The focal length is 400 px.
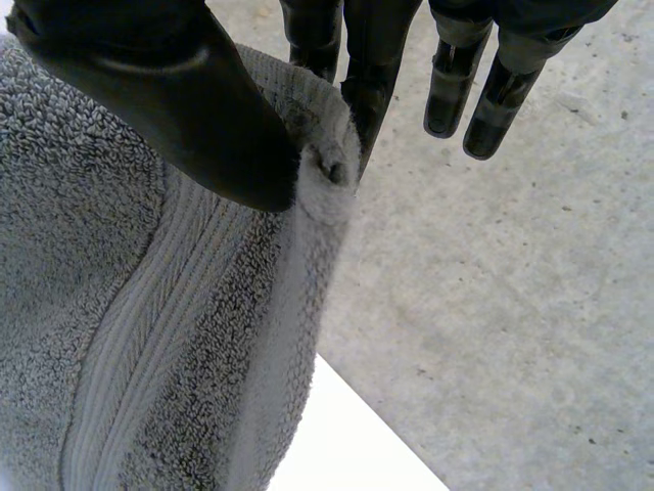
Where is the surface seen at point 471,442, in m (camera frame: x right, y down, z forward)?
(0.234, 0.316, 0.631)

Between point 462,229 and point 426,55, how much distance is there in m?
0.299

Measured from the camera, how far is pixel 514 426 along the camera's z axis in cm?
61.2

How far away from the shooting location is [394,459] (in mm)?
622

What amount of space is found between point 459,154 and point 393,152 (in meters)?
0.107

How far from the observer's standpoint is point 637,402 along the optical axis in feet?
1.842

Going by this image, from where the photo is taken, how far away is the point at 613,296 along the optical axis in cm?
57.5

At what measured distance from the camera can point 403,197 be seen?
2.230ft

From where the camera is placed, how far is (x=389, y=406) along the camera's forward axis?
67.6cm

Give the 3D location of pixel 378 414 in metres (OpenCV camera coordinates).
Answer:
(0.093, 0.292, 0.680)

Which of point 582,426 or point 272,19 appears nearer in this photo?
point 582,426

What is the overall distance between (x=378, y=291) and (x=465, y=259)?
0.496ft

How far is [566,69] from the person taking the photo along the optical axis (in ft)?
1.981

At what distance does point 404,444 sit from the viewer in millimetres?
660

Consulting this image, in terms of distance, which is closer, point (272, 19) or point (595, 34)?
point (595, 34)

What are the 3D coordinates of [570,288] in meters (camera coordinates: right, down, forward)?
(0.367, 0.069, 0.593)

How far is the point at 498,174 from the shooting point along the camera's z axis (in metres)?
0.631

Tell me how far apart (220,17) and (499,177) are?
63.6cm

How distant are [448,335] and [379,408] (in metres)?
0.172

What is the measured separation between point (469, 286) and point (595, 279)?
0.175 m
